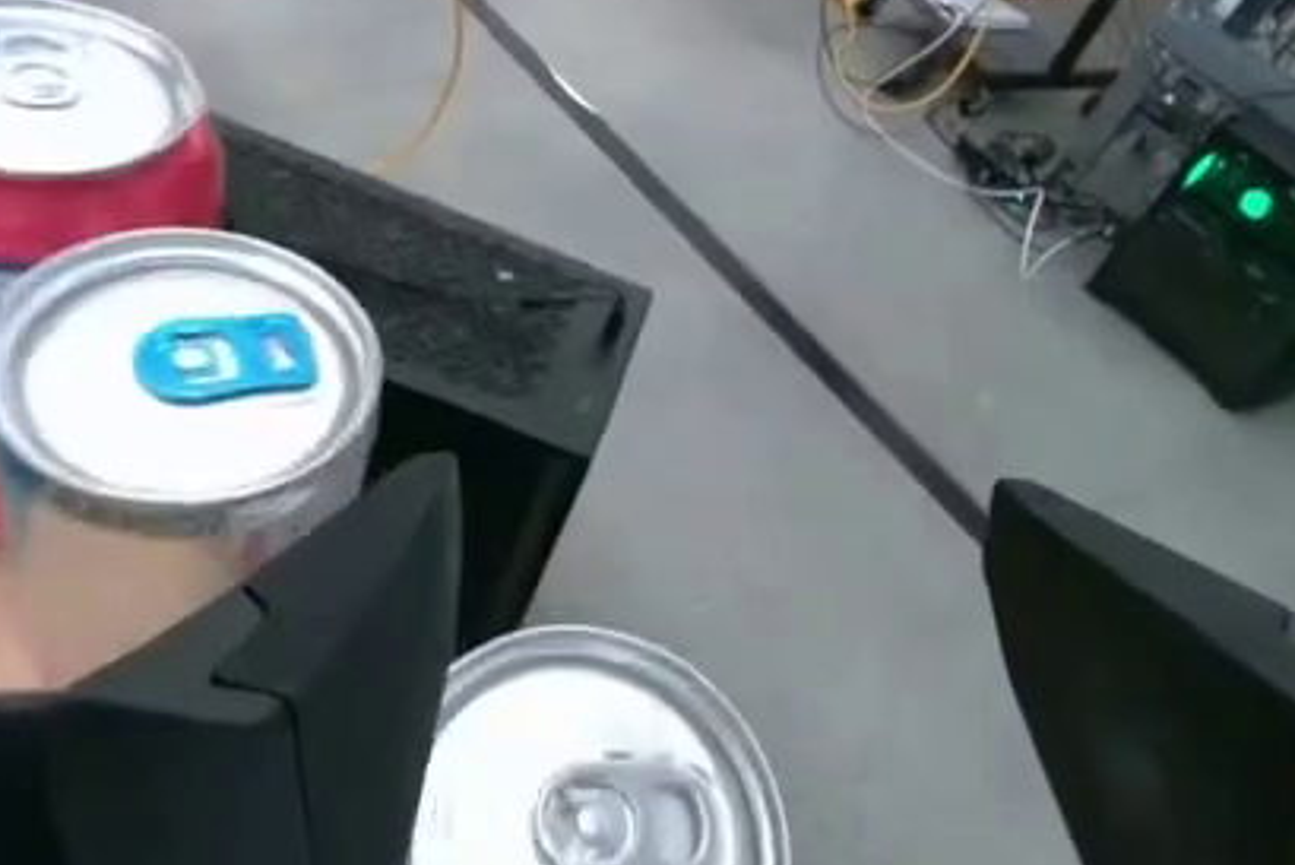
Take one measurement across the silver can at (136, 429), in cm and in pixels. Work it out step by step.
Real span ≈ 5.2 cm
Opposite edges: (7, 498), (359, 311)
Apparent span = √((359 − 7)² + (498 − 311)²) = 399 px
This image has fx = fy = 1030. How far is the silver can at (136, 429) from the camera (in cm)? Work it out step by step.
Distance = focal length × real span / apparent span = 1030 × 5.2 / 399 = 13.4 cm
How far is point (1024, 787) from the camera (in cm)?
140.8
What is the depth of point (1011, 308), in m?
2.233
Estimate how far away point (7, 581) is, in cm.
24.1
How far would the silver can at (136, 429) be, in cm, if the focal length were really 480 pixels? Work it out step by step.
Distance = focal length × real span / apparent span = 480 × 5.2 / 399 = 6.3 cm
